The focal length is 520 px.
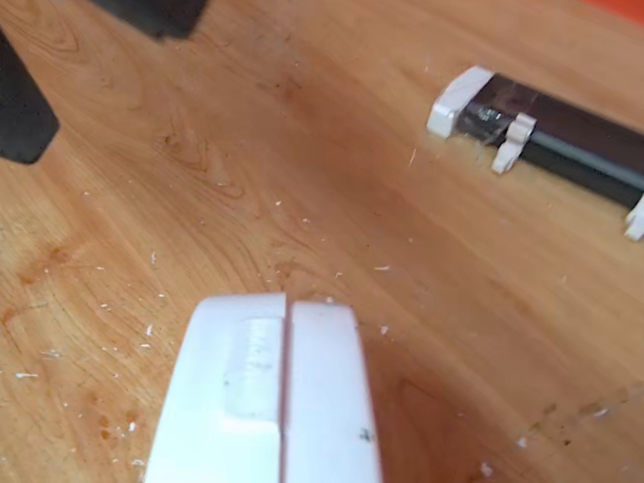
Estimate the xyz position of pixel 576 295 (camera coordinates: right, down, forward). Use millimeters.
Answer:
(116, 25, 254)

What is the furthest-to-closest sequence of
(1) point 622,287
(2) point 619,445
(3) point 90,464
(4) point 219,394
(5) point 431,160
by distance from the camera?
(5) point 431,160, (1) point 622,287, (2) point 619,445, (3) point 90,464, (4) point 219,394

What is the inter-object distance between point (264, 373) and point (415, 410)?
0.423 feet

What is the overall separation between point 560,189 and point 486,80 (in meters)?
0.081

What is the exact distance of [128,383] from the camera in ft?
0.658

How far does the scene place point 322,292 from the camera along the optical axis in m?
0.241

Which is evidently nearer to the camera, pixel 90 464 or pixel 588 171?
pixel 90 464

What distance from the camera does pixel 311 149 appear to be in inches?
12.23

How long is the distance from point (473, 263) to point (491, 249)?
14 millimetres

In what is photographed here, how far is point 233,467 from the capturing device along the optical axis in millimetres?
79

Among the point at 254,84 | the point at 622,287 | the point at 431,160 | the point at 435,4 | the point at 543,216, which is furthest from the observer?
the point at 435,4

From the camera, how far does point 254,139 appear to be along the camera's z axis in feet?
1.026

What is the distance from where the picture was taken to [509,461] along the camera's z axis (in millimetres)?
197

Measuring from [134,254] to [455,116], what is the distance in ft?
0.642

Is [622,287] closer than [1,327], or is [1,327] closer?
[1,327]

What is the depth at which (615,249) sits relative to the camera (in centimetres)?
27.6

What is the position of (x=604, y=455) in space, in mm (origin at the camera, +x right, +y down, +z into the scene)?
(105, 76, 203)

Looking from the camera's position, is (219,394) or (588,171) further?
(588,171)

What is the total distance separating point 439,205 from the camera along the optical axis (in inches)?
11.29

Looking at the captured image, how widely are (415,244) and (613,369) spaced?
97mm

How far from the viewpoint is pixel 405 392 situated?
21.1 centimetres

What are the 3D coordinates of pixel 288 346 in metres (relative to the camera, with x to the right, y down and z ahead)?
(-0.007, 0.020, 0.101)

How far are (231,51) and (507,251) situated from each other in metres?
0.231
